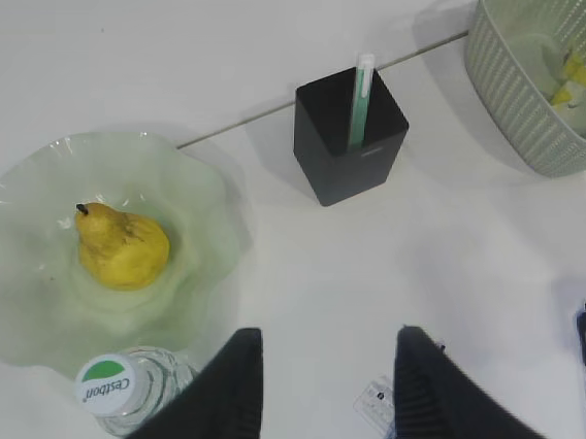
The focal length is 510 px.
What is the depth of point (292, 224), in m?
0.495
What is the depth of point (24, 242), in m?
0.444
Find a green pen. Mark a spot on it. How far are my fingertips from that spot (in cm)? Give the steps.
Where the fingertips would meet: at (330, 363), depth ≈ 12.0 cm
Green pen: at (366, 61), depth ≈ 42.9 cm
Forward = object depth - fingertip depth = 42.9 - 12.0 = 30.9 cm
Right of the fingertips ≈ 3.7 cm
Down from the fingertips ≈ -17.4 cm
Distance = √(forward² + right² + down²) = √(30.9² + 3.7² + (-17.4)²) = 35.7 cm
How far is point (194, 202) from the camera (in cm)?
46.6
